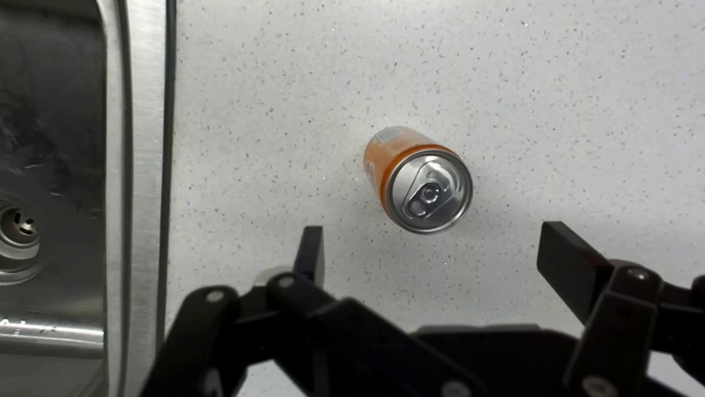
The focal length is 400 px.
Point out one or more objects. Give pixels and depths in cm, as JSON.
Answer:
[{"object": "can", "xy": [416, 179], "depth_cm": 23.4}]

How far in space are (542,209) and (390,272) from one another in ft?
0.48

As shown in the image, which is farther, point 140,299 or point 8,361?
point 8,361

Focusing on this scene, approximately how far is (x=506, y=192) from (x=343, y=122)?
6.08 inches

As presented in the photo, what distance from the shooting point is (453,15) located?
0.31 metres

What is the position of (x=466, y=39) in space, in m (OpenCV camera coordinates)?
(0.087, -0.124, 0.315)

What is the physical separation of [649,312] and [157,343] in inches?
15.20

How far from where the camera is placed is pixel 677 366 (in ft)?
1.34

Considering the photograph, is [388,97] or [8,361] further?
[8,361]

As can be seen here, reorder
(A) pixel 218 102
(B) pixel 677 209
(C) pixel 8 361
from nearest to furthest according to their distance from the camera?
(A) pixel 218 102, (B) pixel 677 209, (C) pixel 8 361

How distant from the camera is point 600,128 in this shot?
13.49 inches

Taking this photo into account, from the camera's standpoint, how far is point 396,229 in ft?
1.17

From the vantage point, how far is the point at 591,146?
0.35 m

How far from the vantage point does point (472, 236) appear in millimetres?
362

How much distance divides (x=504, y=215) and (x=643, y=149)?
0.13 meters

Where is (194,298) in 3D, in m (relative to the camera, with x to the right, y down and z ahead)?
(-0.042, 0.026, 0.107)

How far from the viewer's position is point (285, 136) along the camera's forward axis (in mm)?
325

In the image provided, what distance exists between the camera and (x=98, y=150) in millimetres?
436
